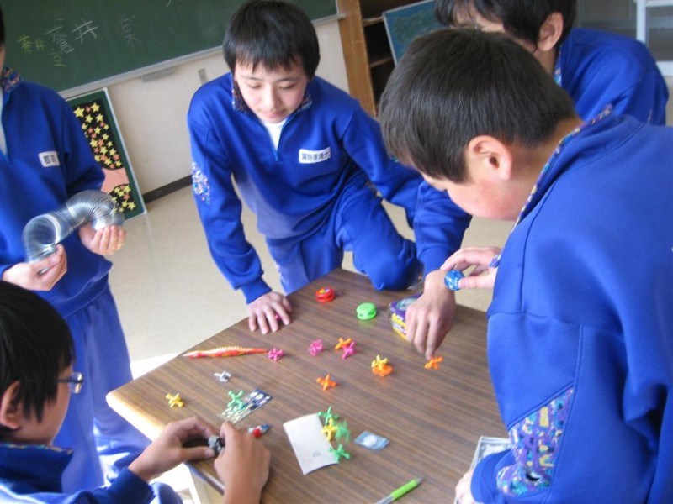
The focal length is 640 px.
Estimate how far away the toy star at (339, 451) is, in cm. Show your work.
Edge pixels: (337, 443), (348, 459)
Actual size ≈ 2.9 cm
Size in pixels = √((348 − 337)² + (459 − 443)²) = 19 px
Distance from the camera = focal length × actual size ÷ size in pixels = 640 × 2.9 ÷ 19 = 97.7 cm
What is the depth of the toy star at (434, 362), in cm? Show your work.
Edge pixels: (424, 367), (442, 357)
Actual size ≈ 3.8 cm
Size in pixels = √((442 − 424)² + (367 − 357)²) = 21 px
Distance from the camera = focal length × actual size ÷ size in pixels = 640 × 3.8 ÷ 21 = 115.8 cm
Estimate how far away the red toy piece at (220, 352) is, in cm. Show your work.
Edge pixels: (182, 355), (268, 351)
Actual size ≈ 17.3 cm
Size in pixels = √((268 − 182)² + (355 − 351)²) = 86 px
Distance from the camera = focal length × actual size ÷ size in pixels = 640 × 17.3 ÷ 86 = 128.7 cm
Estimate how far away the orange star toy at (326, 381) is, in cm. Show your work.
Edge pixels: (321, 388), (336, 382)
Actual size ≈ 2.9 cm
Size in pixels = √((336 − 321)² + (388 − 382)²) = 16 px
Distance from the camera = focal length × actual size ÷ size in pixels = 640 × 2.9 ÷ 16 = 116.0 cm
